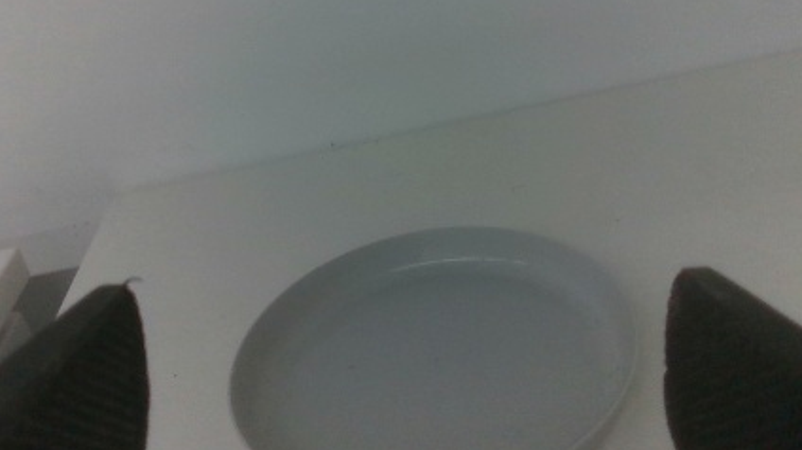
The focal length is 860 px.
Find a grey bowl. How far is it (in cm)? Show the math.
Pixel: (434, 346)
Opposite edges: (243, 344), (634, 344)
Apparent span = 634 - 243 = 391 px
Actual span ≈ 18.9 cm
Distance from the camera = focal length * actual span / apparent span = 860 * 18.9 / 391 = 41.6 cm
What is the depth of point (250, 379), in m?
0.416
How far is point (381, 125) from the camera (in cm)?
65.6
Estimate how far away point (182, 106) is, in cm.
63.8
